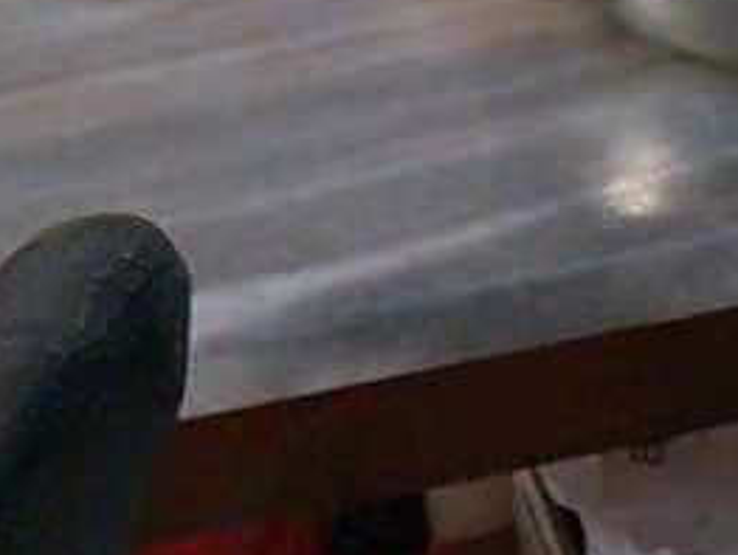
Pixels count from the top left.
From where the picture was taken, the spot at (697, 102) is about 20.9 cm away.
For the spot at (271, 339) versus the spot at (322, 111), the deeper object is the spot at (322, 111).
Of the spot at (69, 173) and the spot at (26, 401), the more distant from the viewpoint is the spot at (69, 173).
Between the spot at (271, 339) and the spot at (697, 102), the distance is 9.1 cm.
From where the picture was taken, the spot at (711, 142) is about 20.0 cm away.
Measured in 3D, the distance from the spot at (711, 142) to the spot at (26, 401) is 15.3 cm.
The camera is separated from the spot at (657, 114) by 20.7 cm.
